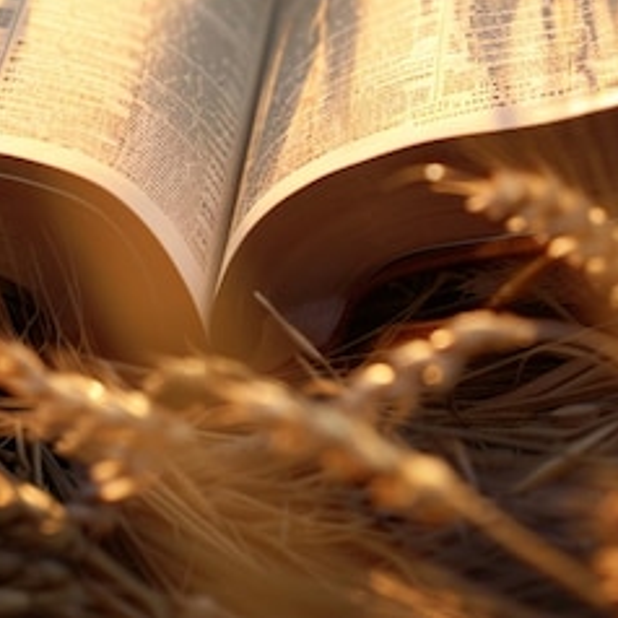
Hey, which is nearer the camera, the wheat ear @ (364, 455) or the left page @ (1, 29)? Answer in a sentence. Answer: The wheat ear is closest.
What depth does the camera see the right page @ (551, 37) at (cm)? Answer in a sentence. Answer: It's 55.5 centimetres away.
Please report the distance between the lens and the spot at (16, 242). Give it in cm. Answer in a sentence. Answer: I'd say 55.5 centimetres.
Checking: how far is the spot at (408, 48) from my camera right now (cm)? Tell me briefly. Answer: About 56.8 centimetres.
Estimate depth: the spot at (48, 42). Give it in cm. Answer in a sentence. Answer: The camera is 57.8 centimetres from the spot at (48, 42).
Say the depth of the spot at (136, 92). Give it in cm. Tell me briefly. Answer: Approximately 57.0 centimetres.
